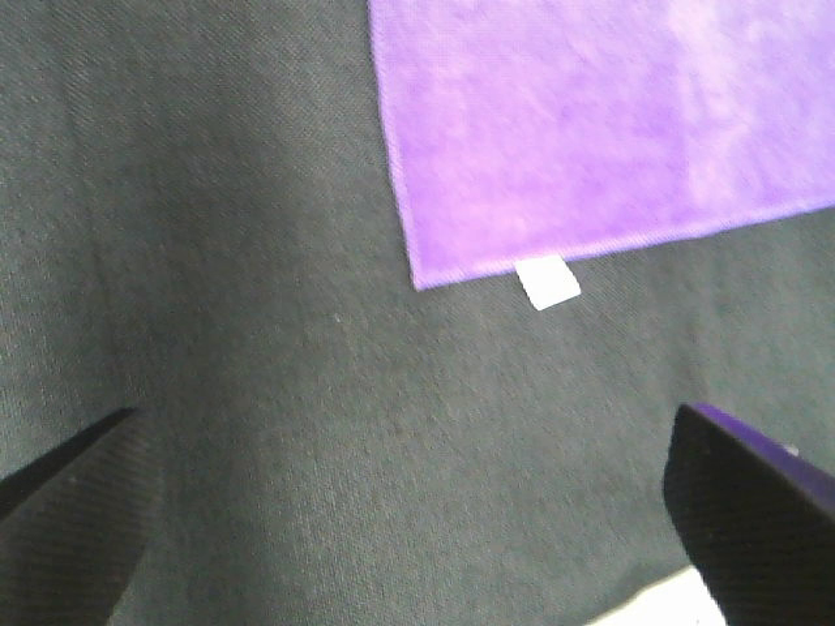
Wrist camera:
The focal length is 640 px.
Q: How far ahead along the tool axis is the tag @ x=549, y=283 from the TCP? Tell me briefly.
A: Around 15.9 centimetres forward.
Q: Work out how far left or right the tag @ x=549, y=283 is from the claw. Tell me briefly.
A: 6.1 centimetres to the right, more or less.
